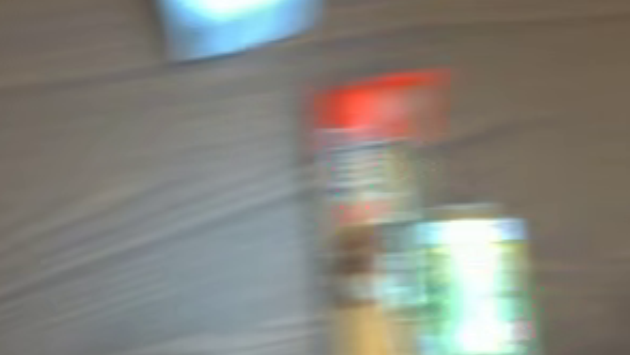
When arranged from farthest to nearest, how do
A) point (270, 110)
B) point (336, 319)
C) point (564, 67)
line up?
point (564, 67) > point (270, 110) > point (336, 319)

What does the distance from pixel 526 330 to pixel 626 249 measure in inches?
4.75

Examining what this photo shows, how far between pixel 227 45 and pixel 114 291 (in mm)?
206

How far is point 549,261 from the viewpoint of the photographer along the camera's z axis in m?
0.57

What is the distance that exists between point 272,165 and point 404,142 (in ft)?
0.34

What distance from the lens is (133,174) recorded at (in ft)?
1.71

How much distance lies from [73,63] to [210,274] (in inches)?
7.66

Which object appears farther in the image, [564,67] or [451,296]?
[564,67]

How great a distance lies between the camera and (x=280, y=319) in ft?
1.67

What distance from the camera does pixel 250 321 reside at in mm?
504

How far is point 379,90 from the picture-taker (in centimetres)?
53.1

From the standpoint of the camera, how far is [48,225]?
0.50m

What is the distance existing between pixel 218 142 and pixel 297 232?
93 millimetres

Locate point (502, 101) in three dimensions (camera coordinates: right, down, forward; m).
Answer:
(0.162, -0.065, 0.603)

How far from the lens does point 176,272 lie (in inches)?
19.87

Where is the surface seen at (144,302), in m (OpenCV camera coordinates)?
(-0.123, 0.090, 0.494)

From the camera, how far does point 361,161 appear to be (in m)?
0.51

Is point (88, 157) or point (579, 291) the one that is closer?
point (88, 157)

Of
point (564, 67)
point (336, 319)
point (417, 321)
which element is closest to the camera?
point (417, 321)

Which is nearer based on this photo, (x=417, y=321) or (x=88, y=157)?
(x=417, y=321)

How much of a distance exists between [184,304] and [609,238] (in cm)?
35.6

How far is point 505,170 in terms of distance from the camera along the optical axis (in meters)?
0.58

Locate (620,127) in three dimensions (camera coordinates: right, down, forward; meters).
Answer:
(0.271, -0.044, 0.619)
